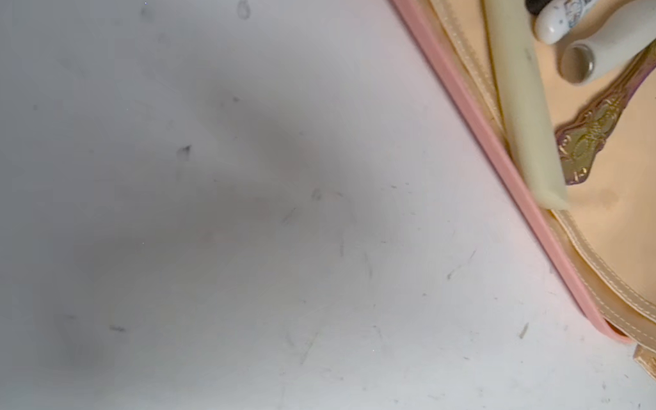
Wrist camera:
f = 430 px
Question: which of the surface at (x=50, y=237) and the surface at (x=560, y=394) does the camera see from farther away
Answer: The surface at (x=560, y=394).

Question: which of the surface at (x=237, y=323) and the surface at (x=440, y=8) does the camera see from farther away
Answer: The surface at (x=440, y=8).

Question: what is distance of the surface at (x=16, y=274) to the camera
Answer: 0.121 metres.

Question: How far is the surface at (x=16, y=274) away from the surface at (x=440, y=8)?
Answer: 0.162 metres.

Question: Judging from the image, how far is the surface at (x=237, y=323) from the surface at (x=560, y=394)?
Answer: 0.163 metres.

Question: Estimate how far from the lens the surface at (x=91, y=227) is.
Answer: 0.129 metres.

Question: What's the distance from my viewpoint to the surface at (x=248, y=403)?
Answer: 0.140 metres.

